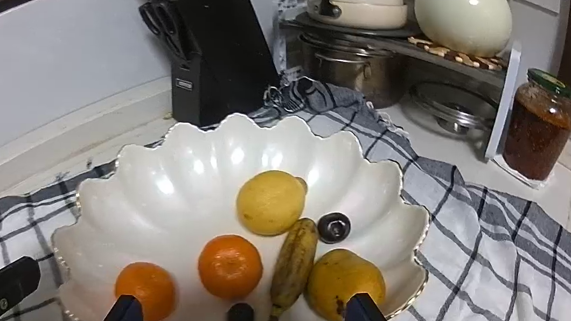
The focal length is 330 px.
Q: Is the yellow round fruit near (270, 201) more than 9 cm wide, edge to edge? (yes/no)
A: no
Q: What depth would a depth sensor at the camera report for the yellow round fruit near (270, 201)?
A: approx. 26.9 cm
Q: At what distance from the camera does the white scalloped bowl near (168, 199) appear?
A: approx. 33.2 cm
